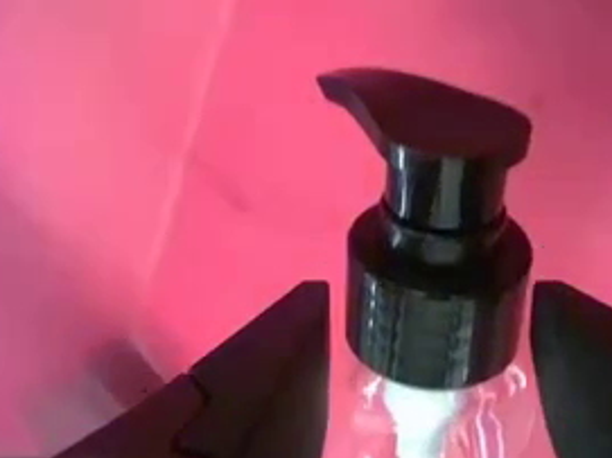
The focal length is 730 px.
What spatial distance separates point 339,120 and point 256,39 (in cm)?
2.8

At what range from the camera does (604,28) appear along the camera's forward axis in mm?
123

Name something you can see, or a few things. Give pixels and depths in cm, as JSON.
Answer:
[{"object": "black collar", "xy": [432, 303], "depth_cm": 9.6}, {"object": "black pump cap", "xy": [432, 233], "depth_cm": 9.6}]

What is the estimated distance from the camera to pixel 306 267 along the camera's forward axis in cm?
19.7

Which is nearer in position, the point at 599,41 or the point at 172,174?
the point at 599,41

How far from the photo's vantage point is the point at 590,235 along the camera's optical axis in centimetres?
14.2

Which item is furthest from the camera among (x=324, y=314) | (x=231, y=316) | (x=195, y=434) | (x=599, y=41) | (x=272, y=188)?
(x=231, y=316)

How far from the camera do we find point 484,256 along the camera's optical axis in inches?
3.89

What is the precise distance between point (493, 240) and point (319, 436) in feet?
0.115

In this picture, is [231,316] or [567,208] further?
[231,316]

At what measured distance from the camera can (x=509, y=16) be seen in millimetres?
132

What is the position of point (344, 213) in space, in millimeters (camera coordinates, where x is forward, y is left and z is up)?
(180, -10, 4)

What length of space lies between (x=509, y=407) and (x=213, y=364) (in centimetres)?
11.2

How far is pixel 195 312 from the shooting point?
0.768 feet

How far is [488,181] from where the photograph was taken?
0.093 metres

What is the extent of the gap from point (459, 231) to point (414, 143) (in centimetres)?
1.3

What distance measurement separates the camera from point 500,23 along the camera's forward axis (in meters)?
0.134

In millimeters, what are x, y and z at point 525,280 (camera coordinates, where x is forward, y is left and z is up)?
(99, -30, -7)
